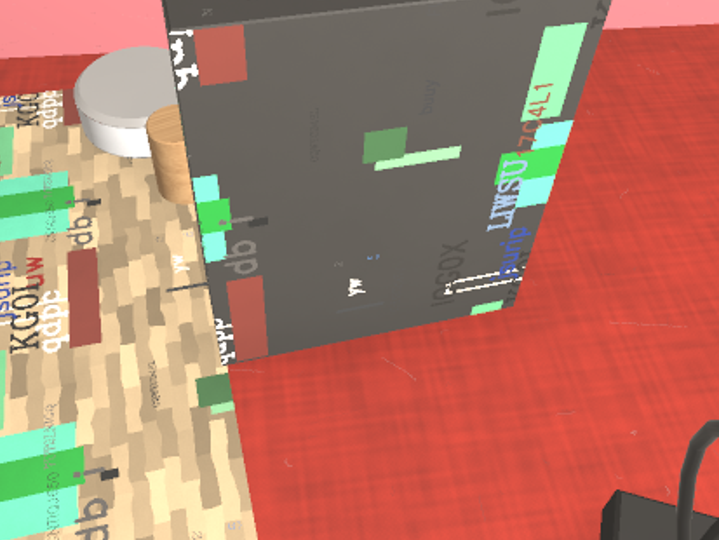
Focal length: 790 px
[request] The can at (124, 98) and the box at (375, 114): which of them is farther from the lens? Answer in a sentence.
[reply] The can is the more distant one.
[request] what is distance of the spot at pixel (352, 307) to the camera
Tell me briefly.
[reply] 16.6 in, roughly.
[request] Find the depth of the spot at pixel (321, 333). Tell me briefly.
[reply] Approximately 17.1 in.
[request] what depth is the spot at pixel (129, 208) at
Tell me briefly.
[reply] 19.7 in or so.
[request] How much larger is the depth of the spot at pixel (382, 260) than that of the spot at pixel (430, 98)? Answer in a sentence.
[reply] The spot at pixel (382, 260) is farther by 3.0 in.
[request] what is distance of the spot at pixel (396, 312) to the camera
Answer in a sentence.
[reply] Its depth is about 17.2 in.
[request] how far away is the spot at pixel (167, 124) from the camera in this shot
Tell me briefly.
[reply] Looks like 18.6 in.
